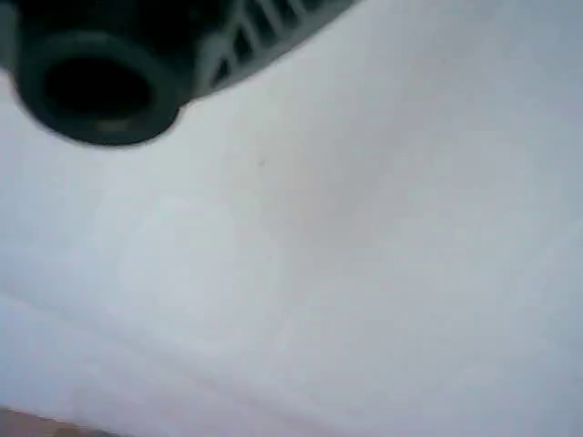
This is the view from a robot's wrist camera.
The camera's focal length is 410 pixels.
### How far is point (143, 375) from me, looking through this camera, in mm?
About 269 mm.

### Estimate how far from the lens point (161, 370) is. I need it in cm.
Roughly 27.1 cm from the viewpoint.

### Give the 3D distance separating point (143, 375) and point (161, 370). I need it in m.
0.012 m

